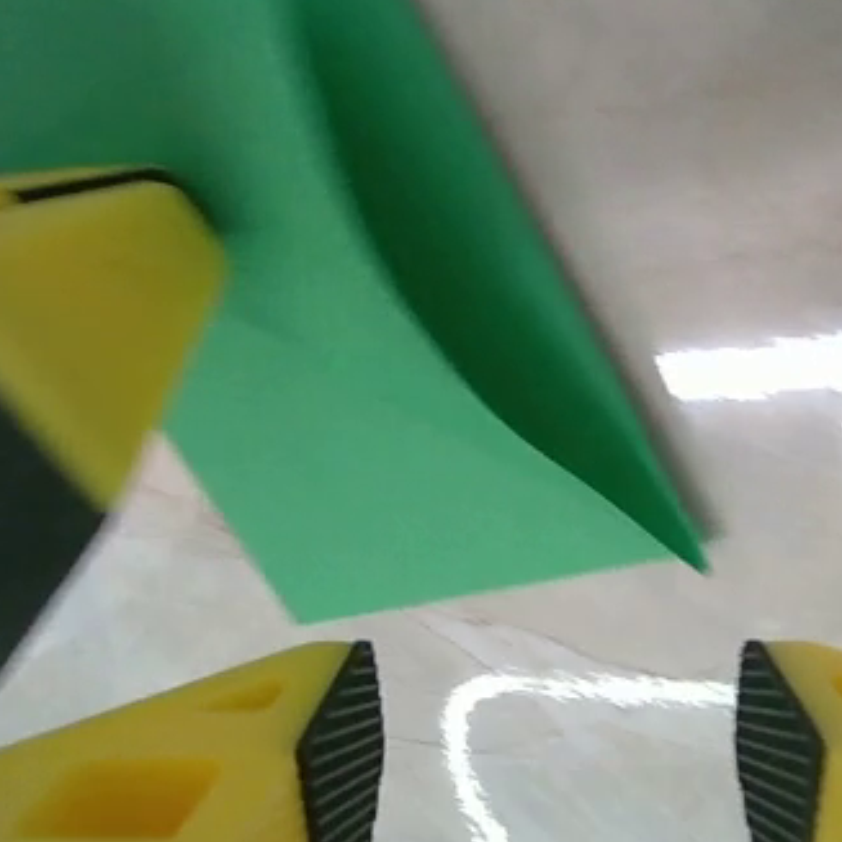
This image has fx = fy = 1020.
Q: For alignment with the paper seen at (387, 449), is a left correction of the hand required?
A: yes
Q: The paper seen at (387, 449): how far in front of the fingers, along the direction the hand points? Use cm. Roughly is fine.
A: 6
